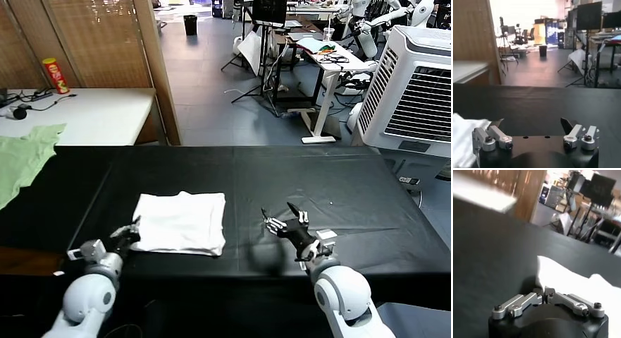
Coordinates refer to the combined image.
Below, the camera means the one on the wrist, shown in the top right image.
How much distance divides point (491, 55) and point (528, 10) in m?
5.149

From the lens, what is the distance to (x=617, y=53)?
384.0cm

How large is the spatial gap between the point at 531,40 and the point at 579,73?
11.744ft

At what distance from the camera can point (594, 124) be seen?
39.9 cm

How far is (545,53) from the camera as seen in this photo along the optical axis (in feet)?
17.384

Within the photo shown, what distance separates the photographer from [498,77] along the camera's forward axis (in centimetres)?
126.7

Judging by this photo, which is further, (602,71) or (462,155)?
(602,71)

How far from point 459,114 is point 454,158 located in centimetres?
21.1

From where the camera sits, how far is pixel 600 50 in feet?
6.588

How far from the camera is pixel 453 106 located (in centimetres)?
52.3

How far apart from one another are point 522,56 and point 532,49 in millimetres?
937

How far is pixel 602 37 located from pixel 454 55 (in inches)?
82.55

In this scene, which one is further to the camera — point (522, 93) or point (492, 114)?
point (522, 93)

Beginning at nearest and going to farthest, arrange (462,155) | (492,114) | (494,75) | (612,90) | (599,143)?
(462,155) → (599,143) → (492,114) → (612,90) → (494,75)

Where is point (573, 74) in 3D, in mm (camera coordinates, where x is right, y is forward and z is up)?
(777, 3279, 198)

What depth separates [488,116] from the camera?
1.490 ft

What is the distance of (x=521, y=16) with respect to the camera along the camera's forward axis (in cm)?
591.0

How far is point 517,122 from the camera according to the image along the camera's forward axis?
0.422m

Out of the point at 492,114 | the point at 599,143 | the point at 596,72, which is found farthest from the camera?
the point at 596,72

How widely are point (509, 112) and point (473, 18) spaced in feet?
4.114

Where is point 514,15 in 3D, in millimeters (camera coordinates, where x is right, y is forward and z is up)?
(-875, 5852, 2684)

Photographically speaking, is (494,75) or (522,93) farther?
(494,75)

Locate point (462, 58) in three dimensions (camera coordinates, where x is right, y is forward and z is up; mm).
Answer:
(-789, 1532, 267)
